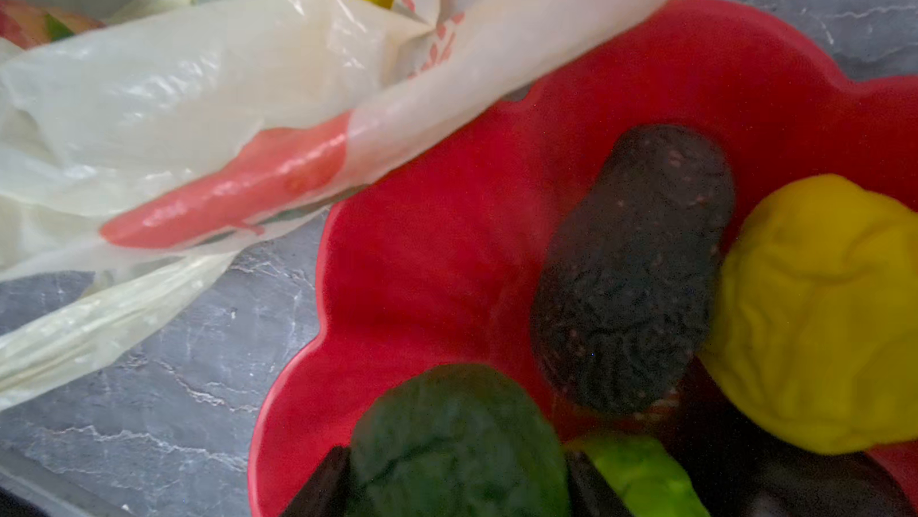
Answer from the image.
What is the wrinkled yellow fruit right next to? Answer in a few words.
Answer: The dark avocado
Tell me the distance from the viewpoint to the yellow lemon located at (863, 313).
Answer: Around 8.8 cm.
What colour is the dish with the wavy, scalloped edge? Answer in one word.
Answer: Red
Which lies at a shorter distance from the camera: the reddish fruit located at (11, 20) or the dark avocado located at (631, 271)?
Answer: The dark avocado.
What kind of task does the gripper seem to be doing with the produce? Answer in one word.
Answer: Sorting
